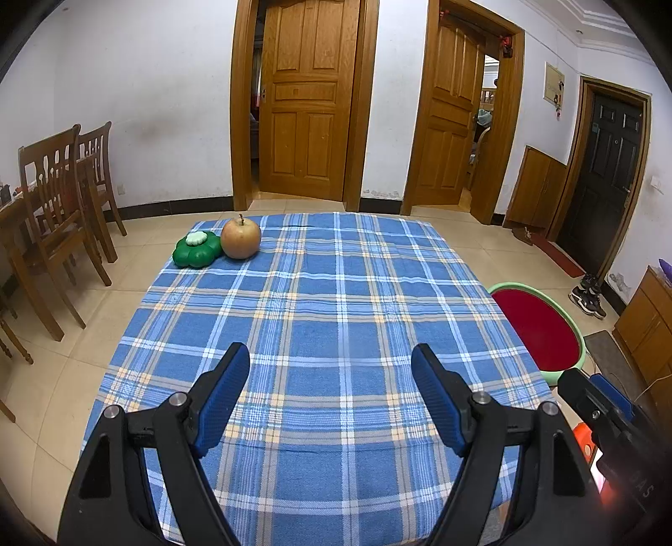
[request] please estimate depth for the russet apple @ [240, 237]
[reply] 0.376 m.
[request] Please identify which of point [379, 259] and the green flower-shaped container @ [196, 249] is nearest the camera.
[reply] The green flower-shaped container @ [196, 249].
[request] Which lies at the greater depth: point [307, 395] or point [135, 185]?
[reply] Point [135, 185].
